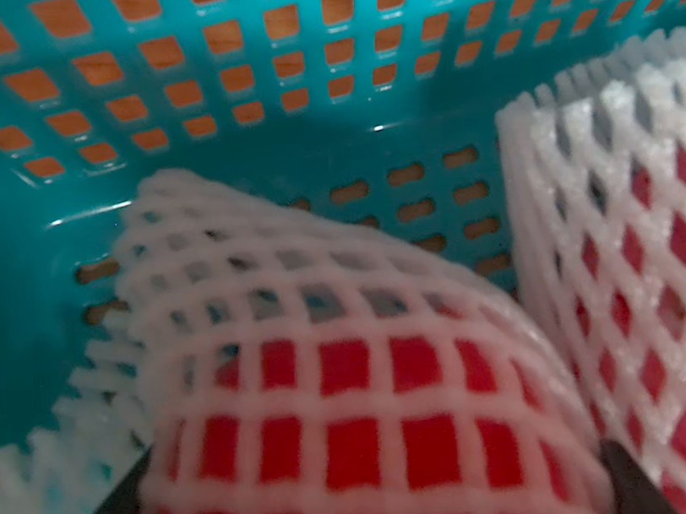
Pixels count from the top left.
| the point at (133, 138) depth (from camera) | 12.4 cm |
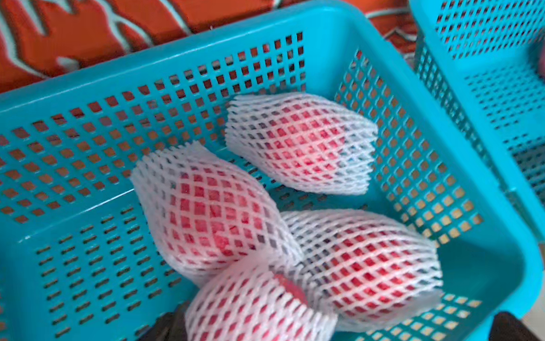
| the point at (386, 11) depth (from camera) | 32.1 cm |
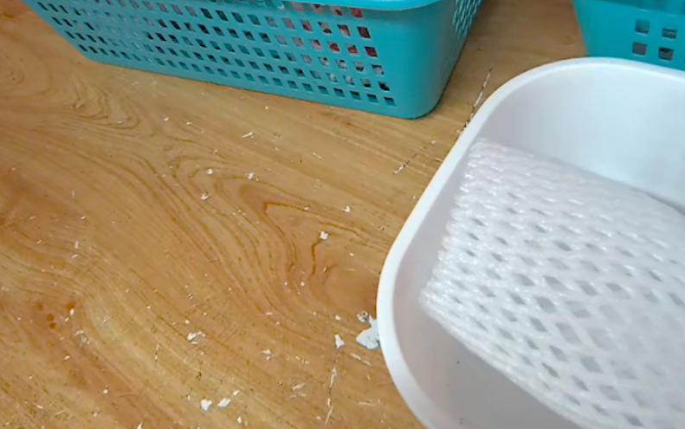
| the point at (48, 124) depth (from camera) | 41.1 cm |
